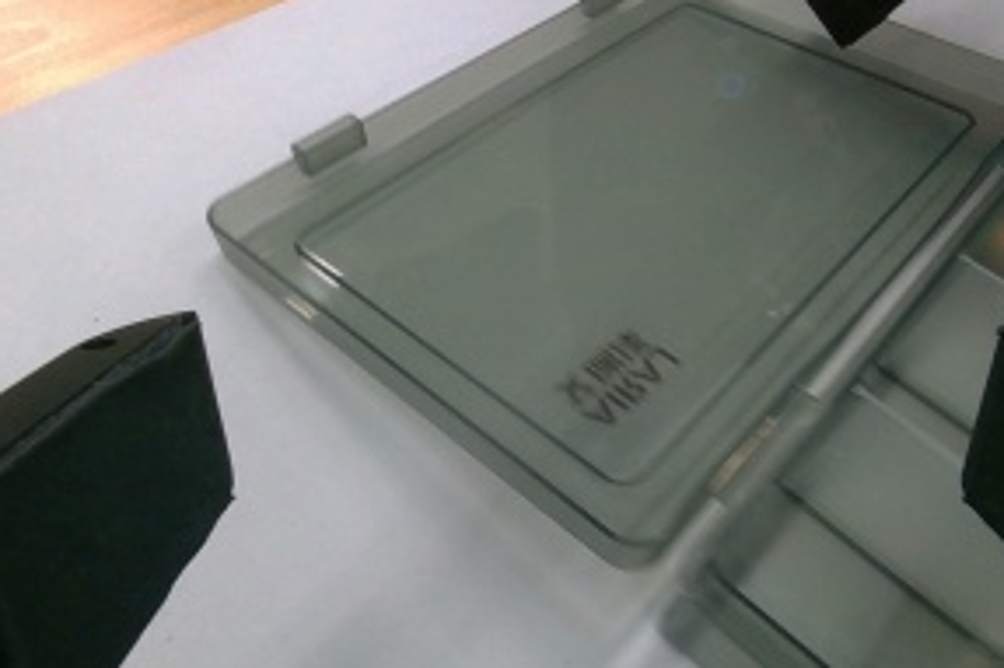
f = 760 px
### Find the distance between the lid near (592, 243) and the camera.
20.6 centimetres

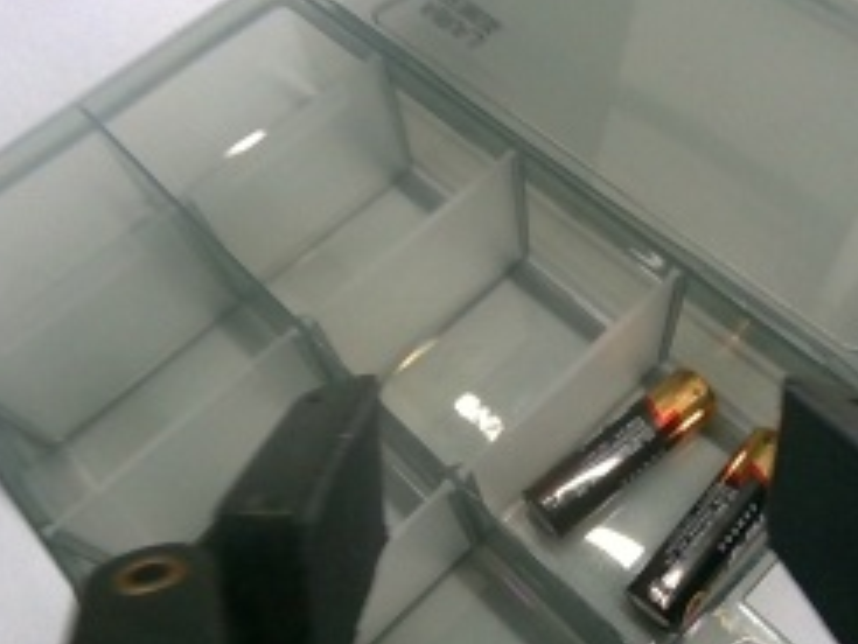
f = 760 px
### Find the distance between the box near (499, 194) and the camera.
18.1 centimetres

